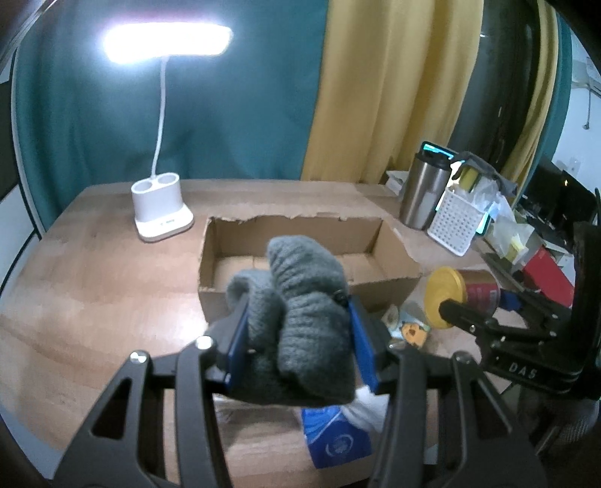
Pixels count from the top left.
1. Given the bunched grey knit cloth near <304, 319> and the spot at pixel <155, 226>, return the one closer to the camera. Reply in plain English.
That would be the bunched grey knit cloth near <304, 319>.
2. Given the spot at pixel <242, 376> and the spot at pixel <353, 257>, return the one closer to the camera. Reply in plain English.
That would be the spot at pixel <242, 376>.
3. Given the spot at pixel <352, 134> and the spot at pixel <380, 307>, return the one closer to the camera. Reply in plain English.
That would be the spot at pixel <380, 307>.
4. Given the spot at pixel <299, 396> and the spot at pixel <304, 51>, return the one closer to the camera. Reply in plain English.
That would be the spot at pixel <299, 396>.
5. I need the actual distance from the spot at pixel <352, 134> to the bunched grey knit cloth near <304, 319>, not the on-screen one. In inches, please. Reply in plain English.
Just about 19.9 inches.
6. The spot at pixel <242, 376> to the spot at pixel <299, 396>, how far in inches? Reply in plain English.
Approximately 1.1 inches.
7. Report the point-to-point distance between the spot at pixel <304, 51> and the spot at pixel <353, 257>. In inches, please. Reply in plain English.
Just about 16.4 inches.
